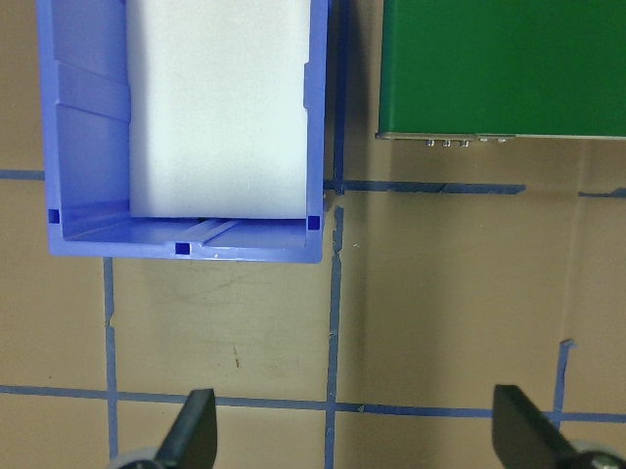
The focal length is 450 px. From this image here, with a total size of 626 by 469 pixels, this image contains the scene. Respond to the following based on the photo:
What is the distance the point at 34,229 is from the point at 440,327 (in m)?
0.44

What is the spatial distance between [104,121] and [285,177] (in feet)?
0.53

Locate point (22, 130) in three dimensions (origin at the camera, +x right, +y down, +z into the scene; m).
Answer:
(-0.303, -0.108, 0.463)

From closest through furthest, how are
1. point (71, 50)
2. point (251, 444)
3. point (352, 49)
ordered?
point (71, 50), point (352, 49), point (251, 444)

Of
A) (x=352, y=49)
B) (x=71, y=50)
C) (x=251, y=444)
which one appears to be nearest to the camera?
(x=71, y=50)

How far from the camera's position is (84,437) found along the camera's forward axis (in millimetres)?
510

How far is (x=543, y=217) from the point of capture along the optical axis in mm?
446

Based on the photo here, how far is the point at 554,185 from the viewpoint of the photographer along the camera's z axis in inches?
17.35

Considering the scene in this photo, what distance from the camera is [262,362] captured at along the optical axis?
485 mm

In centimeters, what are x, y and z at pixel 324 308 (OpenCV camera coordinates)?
(0.8, 7.7, 47.2)

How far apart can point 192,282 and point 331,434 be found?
223 mm

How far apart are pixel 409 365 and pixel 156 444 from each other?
296mm

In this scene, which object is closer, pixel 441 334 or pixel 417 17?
pixel 417 17

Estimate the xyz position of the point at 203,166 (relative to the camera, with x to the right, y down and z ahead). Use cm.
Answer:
(-10.7, -6.5, 42.7)

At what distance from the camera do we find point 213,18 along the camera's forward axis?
410 millimetres

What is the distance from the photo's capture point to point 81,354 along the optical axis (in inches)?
19.52

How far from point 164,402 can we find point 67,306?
0.486 feet

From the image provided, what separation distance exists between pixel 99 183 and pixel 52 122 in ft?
0.22

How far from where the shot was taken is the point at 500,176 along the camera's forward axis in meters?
0.44

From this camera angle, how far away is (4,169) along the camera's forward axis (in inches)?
18.52

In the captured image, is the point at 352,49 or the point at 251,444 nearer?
the point at 352,49

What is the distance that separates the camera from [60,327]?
49.3 centimetres

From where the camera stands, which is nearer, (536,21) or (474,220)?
(536,21)
